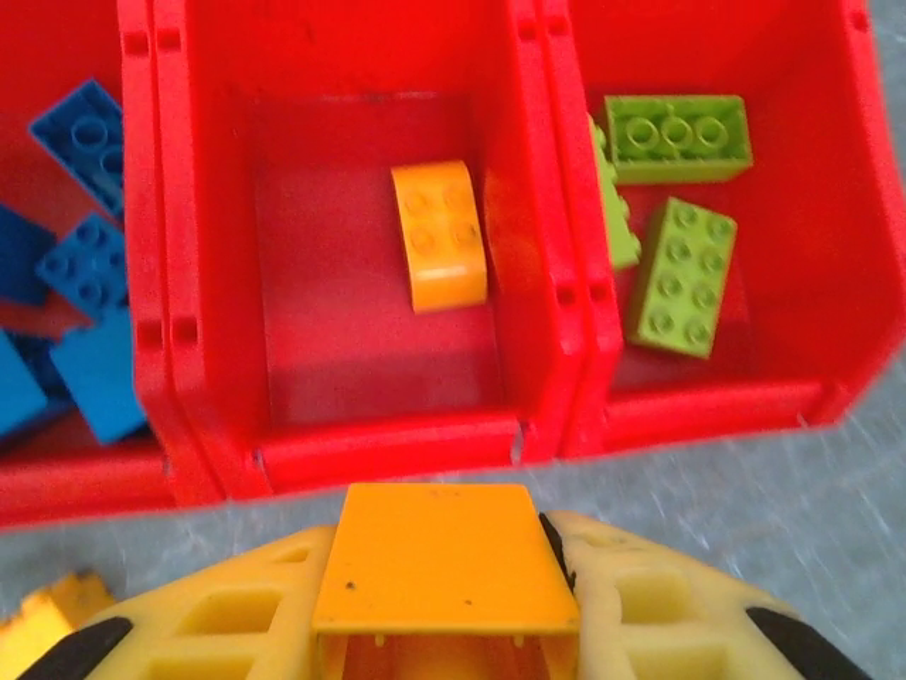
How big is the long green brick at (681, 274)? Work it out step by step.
Real size ~ 6.2 cm
Edges: (666, 348), (696, 207)
Size in the image = sqrt((696 - 666)**2 + (348 - 207)**2) = 144 px
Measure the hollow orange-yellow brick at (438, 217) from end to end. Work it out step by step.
Real size ~ 6.0 cm
Edges: (430, 165), (452, 306)
Size in the image = sqrt((452 - 430)**2 + (306 - 165)**2) = 143 px
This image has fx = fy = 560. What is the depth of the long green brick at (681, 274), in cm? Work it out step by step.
Distance = focal length * real size / size in the image = 560 * 6.2 / 144 = 24.1 cm
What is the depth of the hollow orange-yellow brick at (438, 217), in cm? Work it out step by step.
Distance = focal length * real size / size in the image = 560 * 6.0 / 143 = 23.5 cm
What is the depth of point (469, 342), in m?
0.243
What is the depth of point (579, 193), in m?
0.173
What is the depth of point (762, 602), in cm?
6.1
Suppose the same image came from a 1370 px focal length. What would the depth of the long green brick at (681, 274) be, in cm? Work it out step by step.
Distance = focal length * real size / size in the image = 1370 * 6.2 / 144 = 59.0 cm
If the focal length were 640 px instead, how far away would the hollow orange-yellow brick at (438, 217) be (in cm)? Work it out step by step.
Distance = focal length * real size / size in the image = 640 * 6.0 / 143 = 26.9 cm
